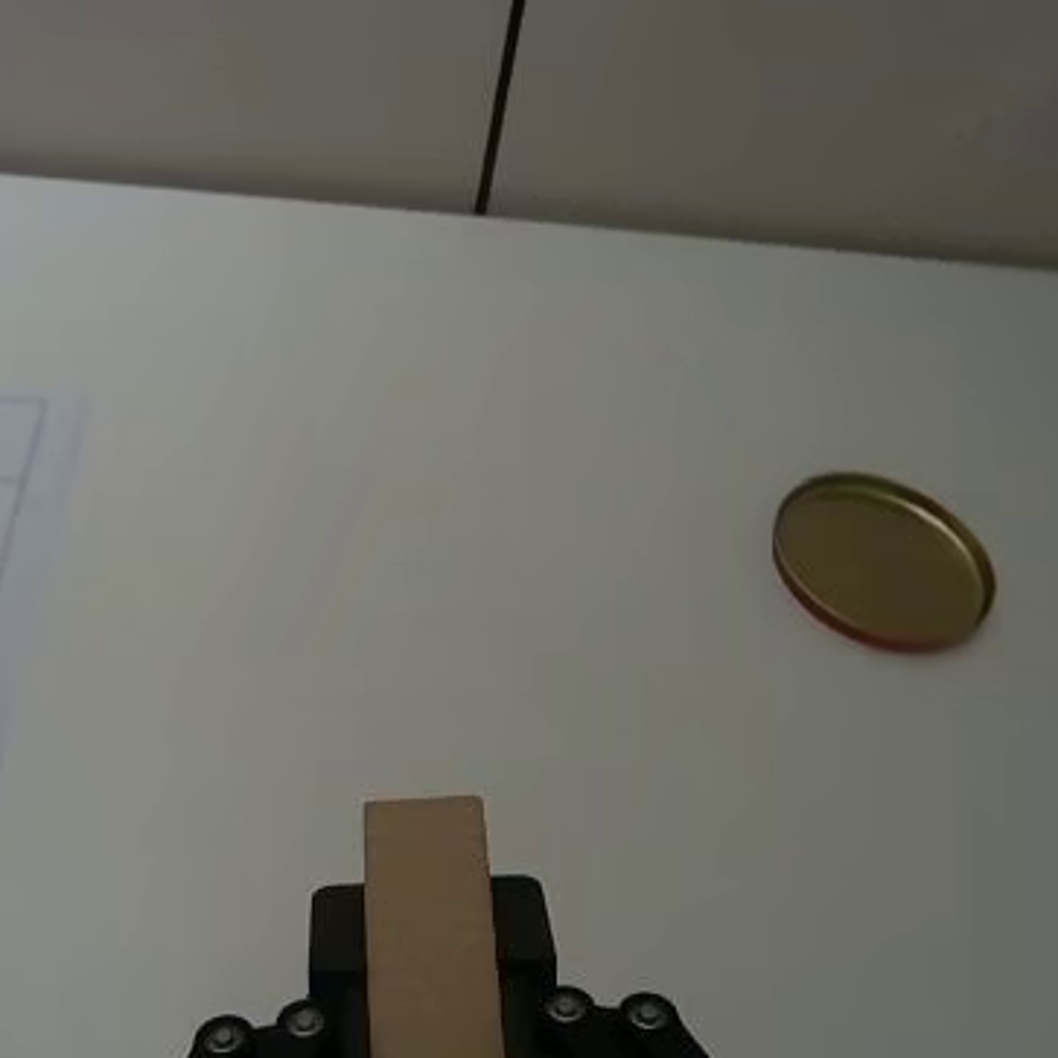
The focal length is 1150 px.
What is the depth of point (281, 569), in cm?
31.5
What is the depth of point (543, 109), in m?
0.415
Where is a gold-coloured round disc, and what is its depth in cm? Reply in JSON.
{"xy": [875, 555], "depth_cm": 33.9}
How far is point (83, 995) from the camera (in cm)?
24.1
